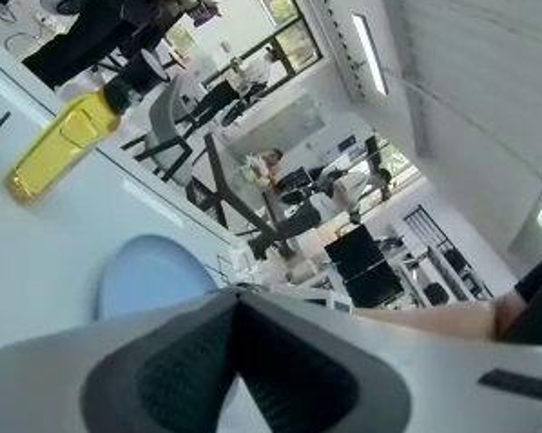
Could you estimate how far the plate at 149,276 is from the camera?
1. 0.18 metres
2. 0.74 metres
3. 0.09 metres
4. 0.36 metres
4
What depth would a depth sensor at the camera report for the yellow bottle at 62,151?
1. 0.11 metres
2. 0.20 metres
2
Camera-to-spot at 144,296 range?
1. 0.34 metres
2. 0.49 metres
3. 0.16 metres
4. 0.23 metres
1
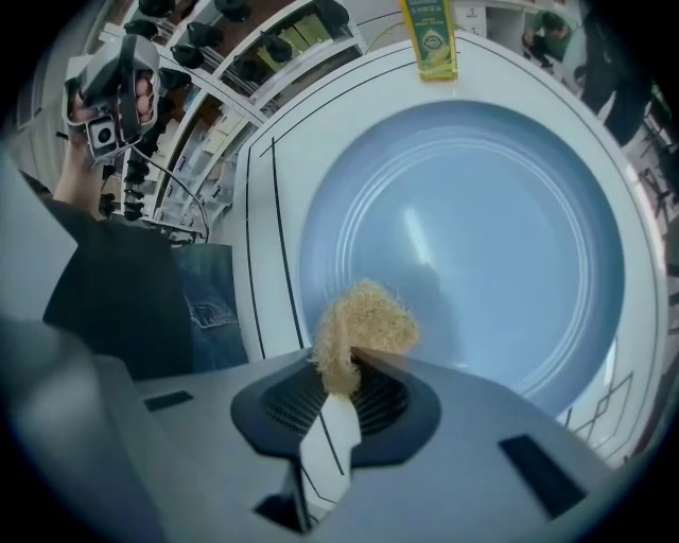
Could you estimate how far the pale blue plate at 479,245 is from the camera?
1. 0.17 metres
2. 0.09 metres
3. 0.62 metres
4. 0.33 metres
2
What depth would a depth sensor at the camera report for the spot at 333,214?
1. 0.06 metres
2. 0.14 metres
2
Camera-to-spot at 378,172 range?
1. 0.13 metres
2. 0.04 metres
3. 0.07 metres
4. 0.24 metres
1
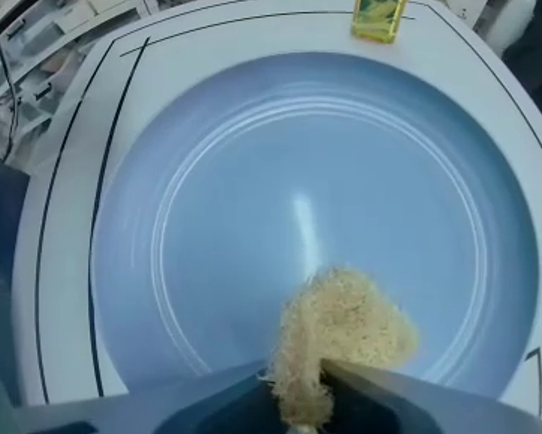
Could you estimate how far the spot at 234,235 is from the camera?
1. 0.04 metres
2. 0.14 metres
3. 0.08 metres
2
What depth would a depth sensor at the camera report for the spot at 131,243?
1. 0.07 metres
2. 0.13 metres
2
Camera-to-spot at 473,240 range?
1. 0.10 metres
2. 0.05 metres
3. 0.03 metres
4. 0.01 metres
1
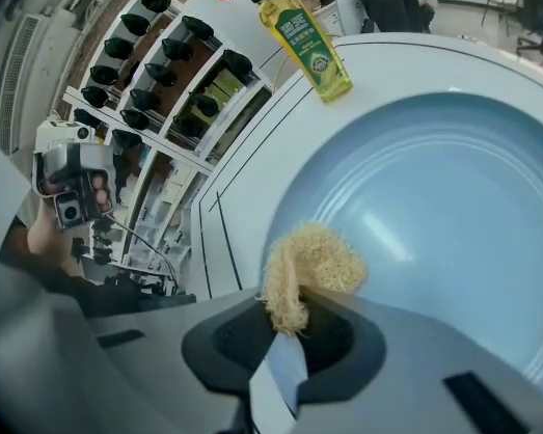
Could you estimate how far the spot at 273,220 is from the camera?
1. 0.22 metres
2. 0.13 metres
2
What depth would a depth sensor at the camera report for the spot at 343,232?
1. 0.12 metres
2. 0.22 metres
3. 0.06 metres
1
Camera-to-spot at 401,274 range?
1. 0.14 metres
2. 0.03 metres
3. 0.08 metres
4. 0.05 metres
3
